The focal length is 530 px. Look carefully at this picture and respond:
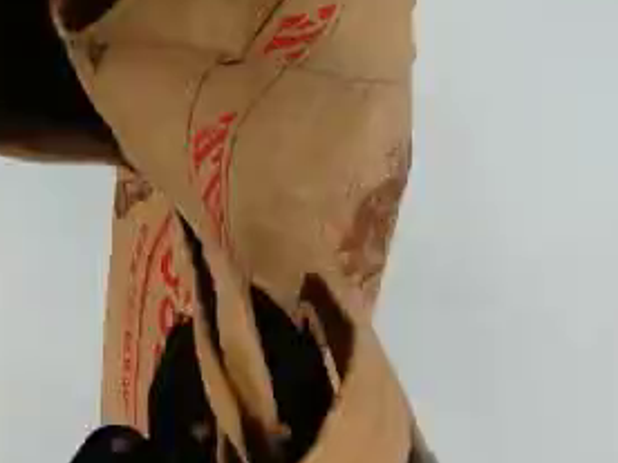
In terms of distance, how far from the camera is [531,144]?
3.592 ft

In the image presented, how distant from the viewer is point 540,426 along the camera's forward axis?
97.6cm

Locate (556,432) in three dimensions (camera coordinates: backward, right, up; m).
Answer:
(-0.980, 0.415, -0.342)

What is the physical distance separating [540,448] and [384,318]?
0.339 meters

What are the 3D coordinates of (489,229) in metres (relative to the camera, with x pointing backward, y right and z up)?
(-1.035, 0.323, 0.006)

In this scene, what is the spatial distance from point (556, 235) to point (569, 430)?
342 millimetres

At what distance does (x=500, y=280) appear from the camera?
1018 mm

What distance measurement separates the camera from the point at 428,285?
984mm

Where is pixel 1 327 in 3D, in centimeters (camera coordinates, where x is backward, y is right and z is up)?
(-80.5, -49.3, -15.4)

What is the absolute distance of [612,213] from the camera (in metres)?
1.101

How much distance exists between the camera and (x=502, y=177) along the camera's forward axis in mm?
1064

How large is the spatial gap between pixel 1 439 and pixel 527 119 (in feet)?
3.586

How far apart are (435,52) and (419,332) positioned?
0.544m

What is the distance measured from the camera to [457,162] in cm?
105.0

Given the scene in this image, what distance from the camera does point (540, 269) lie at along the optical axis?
1041 mm

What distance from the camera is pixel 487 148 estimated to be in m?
1.070

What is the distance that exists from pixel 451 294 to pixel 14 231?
75.9cm
